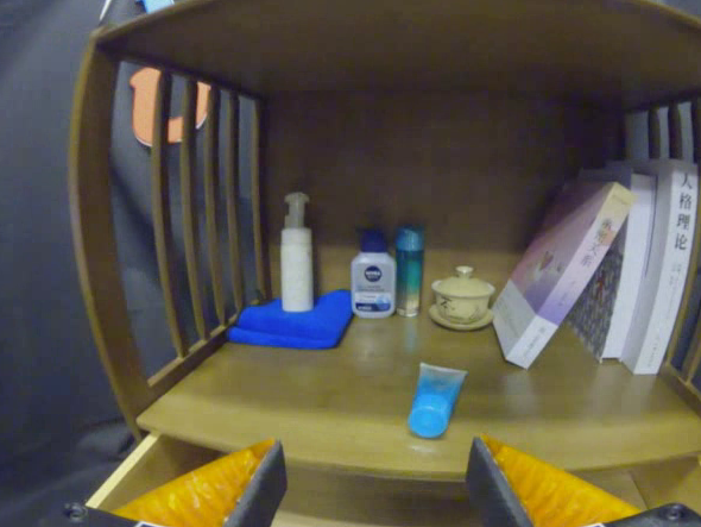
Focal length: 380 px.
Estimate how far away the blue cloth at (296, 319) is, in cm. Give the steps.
Physical span ≈ 14.0 cm
Edges: (239, 319), (349, 319)
Span in pixels = 349 − 239 = 110 px
Distance from the camera = focal length × physical span / span in pixels = 380 × 14.0 / 110 = 48.4 cm
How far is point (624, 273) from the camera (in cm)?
35.5
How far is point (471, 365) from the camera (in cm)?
39.9
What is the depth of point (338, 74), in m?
0.39
